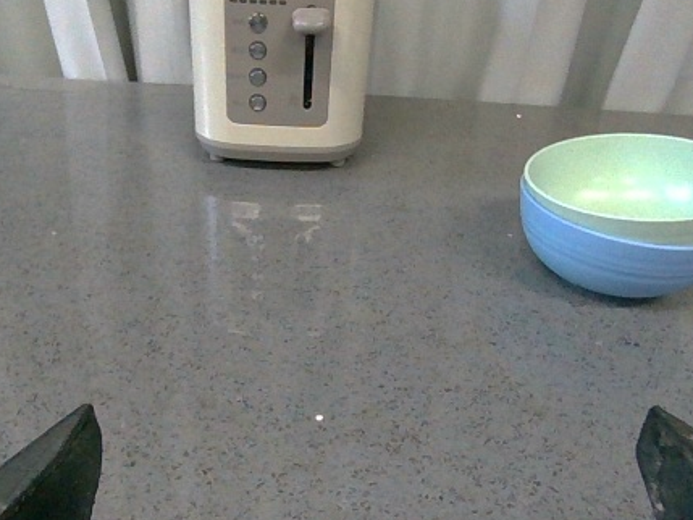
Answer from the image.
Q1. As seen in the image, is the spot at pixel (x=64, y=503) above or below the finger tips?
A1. below

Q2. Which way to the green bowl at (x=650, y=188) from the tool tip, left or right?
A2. right

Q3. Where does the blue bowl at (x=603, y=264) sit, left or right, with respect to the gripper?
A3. right

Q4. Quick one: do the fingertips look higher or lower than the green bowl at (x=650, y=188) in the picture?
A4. lower

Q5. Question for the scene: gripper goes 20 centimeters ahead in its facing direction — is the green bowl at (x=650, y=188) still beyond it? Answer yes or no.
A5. yes

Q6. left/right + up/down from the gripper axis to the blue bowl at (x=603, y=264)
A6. 16.8 centimeters to the right, 10.4 centimeters down

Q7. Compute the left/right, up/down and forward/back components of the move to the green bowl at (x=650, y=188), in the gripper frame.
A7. 23.9 centimeters to the right, 9.4 centimeters down, 35.6 centimeters forward

